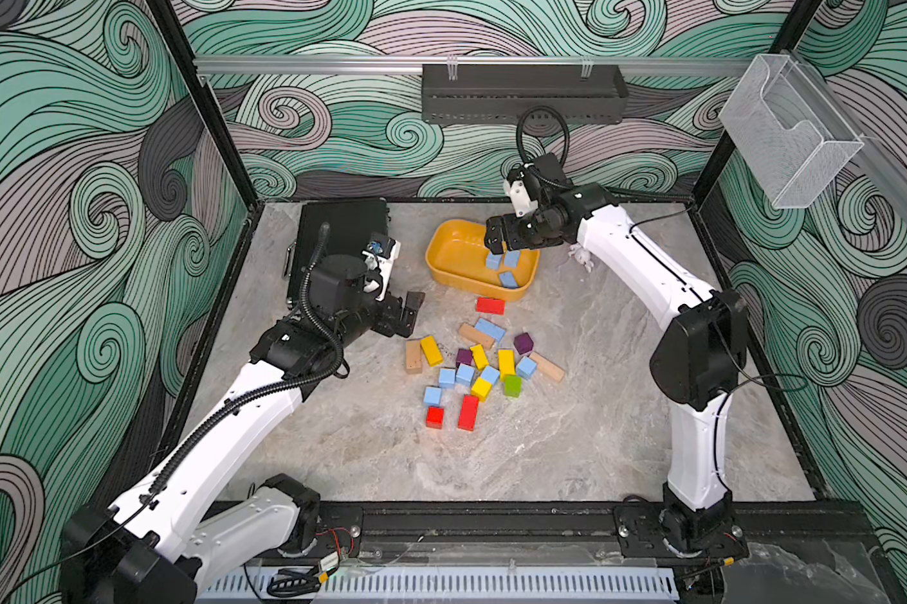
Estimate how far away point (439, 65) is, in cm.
94.9
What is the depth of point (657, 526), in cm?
74.8
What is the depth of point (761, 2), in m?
0.890
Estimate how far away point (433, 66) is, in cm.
94.5
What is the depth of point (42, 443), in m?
0.644
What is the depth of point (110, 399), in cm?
76.9
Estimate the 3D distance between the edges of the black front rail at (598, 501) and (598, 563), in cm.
8.6
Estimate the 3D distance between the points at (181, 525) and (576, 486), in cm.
61.8
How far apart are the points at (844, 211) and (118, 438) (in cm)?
130.6
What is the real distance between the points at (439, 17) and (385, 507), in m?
0.891
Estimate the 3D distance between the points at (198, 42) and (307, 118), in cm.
25.7
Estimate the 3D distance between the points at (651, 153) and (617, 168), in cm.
8.7
